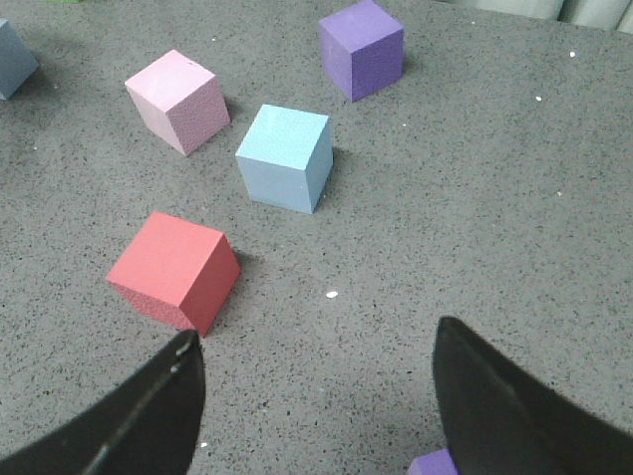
Weighing point (161, 176) against point (278, 281) for camera distance, the nearer is point (278, 281).
Weighing point (29, 455) against point (98, 395) for camera distance, the nearer is point (29, 455).
Weighing point (381, 306) against point (381, 108) for camera distance, the nearer is point (381, 306).
The estimated depth of point (154, 216) from the camera is 0.365 m.
The vector from point (161, 176) to point (29, 455) has a length of 0.419 m.
